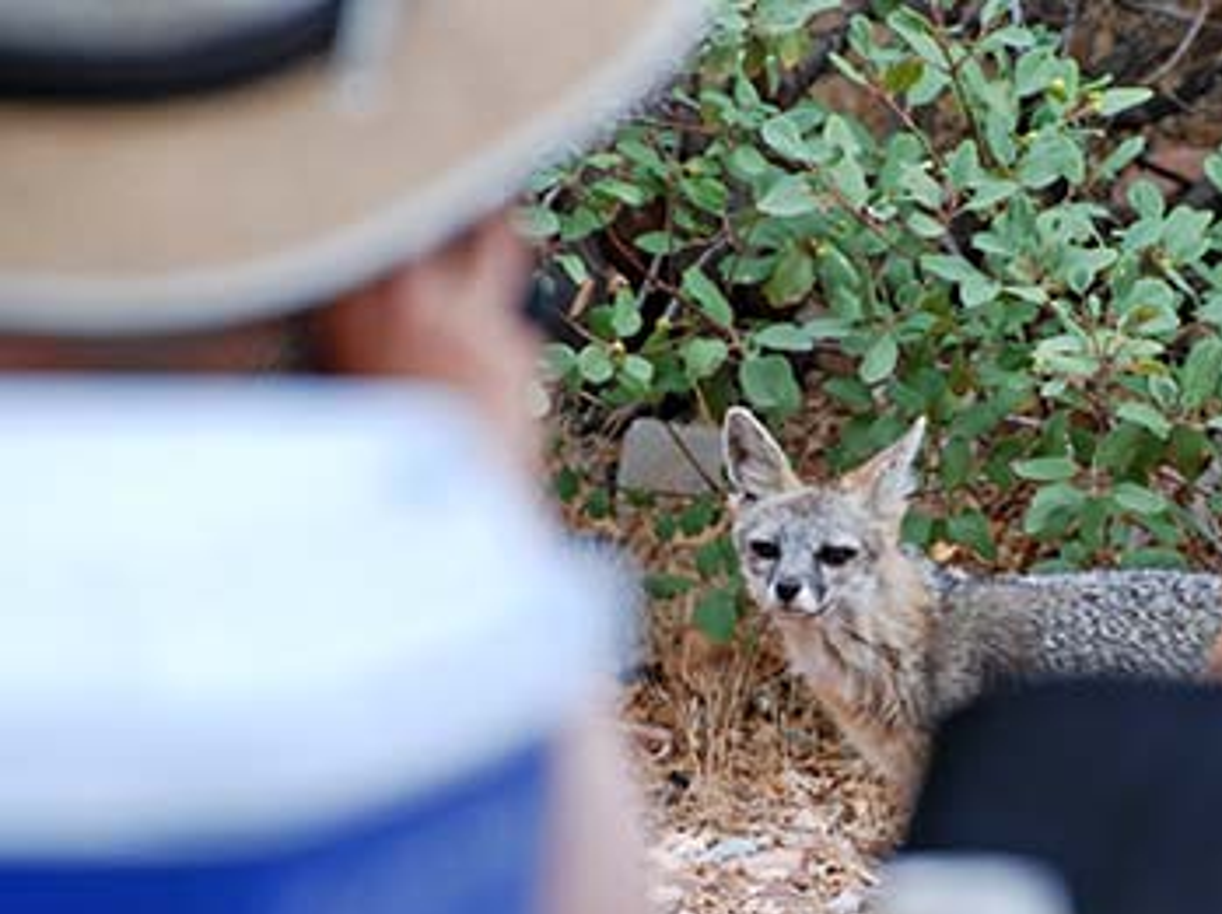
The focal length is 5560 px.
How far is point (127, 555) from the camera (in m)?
1.58
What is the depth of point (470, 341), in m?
1.78
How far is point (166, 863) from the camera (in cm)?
156.8
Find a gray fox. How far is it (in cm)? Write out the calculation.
Pixel: (926, 607)
Endpoints: (737, 548), (1199, 674)
Size in the image = sqrt((1199 - 737)^2 + (674 - 548)^2) = 479 px
Actual size ≈ 33.0 cm
Depth = focal length * actual size / size in the image = 5560 * 33.0 / 479 = 383.0 cm
